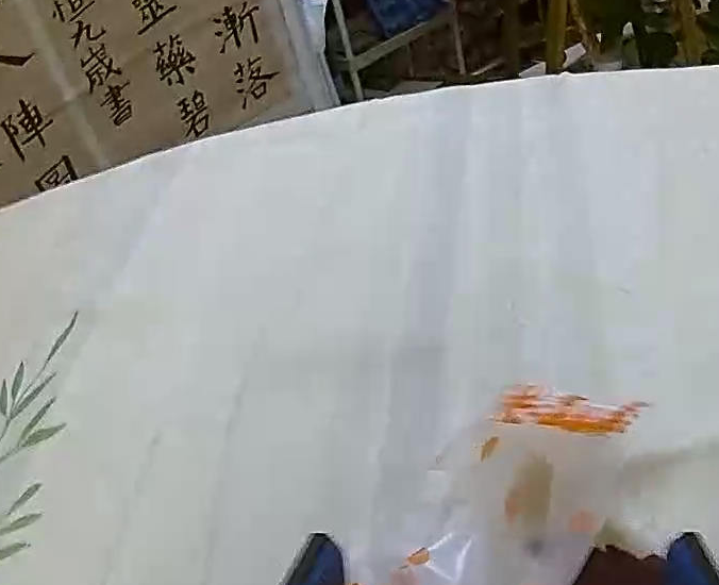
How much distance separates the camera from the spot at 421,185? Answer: Maybe 22.7 cm.
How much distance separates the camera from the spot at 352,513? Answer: Maybe 14.1 cm.
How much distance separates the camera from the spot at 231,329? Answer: Maybe 20.2 cm.
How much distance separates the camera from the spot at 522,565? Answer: Maybe 11.9 cm.
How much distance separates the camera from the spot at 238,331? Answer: Maybe 20.0 cm.
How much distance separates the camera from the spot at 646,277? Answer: Maybe 16.5 cm.
